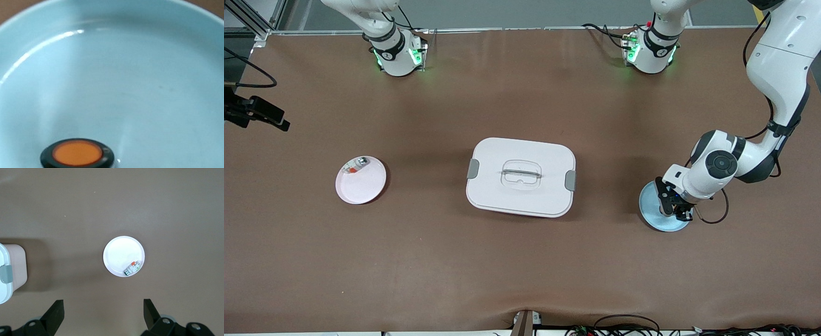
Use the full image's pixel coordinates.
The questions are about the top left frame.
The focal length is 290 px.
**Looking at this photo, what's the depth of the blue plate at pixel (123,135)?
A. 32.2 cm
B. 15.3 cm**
B. 15.3 cm

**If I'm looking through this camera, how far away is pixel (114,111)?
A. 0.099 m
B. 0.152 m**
B. 0.152 m

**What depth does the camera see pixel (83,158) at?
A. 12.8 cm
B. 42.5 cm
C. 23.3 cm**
A. 12.8 cm

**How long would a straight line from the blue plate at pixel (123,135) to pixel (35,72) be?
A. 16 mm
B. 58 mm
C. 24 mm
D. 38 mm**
B. 58 mm

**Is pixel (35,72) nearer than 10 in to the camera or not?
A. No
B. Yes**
B. Yes

